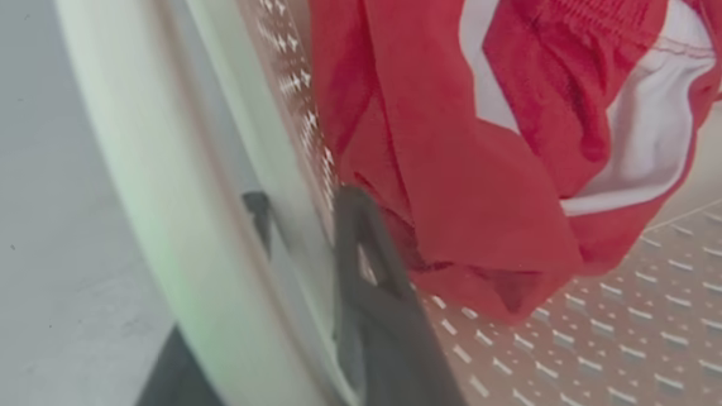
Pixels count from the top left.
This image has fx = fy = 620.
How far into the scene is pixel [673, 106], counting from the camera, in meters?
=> Roughly 0.196 m.
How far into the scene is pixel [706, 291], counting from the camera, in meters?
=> Roughly 0.212 m.
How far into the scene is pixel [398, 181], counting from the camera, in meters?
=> Roughly 0.188 m.
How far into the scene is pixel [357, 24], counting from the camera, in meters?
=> Roughly 0.179 m.
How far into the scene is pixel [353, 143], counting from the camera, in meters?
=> Roughly 0.192 m.
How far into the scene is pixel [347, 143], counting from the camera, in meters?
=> Roughly 0.193 m.
